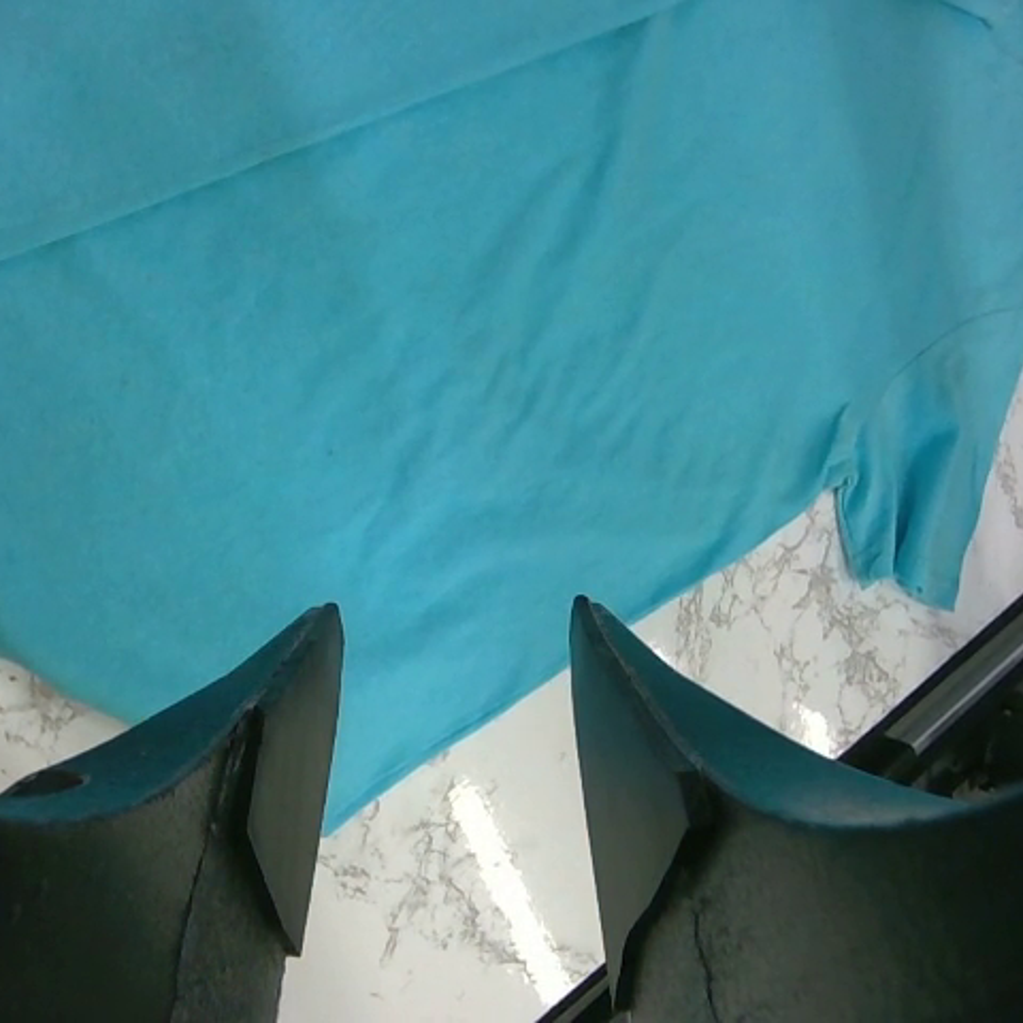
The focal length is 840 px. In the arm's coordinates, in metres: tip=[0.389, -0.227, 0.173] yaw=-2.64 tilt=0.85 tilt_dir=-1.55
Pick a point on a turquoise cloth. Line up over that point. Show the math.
Turquoise cloth: at (199, 320)
Going straight down, the gripper lands at: (240, 506)
Gap right in the image ≈ -0.012 m
Gap up in the image ≈ 0.063 m
Image right, in the arm's axes = (cos(yaw), sin(yaw)) = (cos(-2.64), sin(-2.64)) = (-0.877, -0.481)
Image up, in the arm's axes = (-sin(yaw), cos(yaw)) = (0.481, -0.877)
Move = gap right · image right + gap up · image up = -0.012 · (-0.877, -0.481) + 0.063 · (0.481, -0.877) = (0.041, -0.049) m
Target = tip + move = (0.389, -0.227) + (0.041, -0.049) = (0.430, -0.276) m
Length of the move = √(0.041² + (-0.049)²) = 0.064 m
Lined up before the move (within 0.02 m)? 0.064 ≥ 0.02, so no
